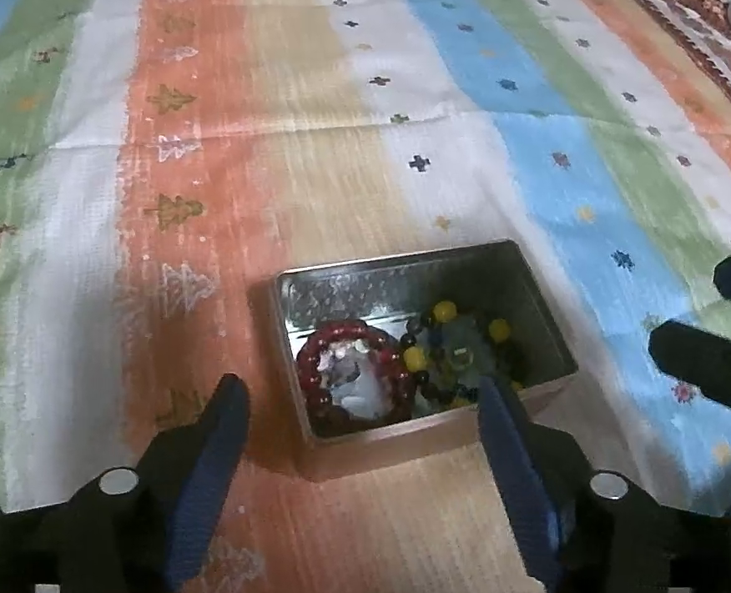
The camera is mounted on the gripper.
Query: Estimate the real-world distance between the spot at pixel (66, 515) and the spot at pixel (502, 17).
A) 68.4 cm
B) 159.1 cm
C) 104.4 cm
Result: A
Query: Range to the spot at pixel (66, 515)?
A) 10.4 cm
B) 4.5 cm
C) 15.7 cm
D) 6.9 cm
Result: D
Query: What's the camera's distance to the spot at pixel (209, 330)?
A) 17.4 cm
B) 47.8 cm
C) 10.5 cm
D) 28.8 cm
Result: D
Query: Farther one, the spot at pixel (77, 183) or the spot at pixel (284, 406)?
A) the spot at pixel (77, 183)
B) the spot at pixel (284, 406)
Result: A
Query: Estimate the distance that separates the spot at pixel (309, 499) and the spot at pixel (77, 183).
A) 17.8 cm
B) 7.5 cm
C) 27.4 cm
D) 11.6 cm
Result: C
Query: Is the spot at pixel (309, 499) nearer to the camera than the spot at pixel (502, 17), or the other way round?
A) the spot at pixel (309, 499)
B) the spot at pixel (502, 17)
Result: A
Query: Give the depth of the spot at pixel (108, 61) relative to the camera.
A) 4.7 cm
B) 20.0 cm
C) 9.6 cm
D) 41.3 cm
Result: D
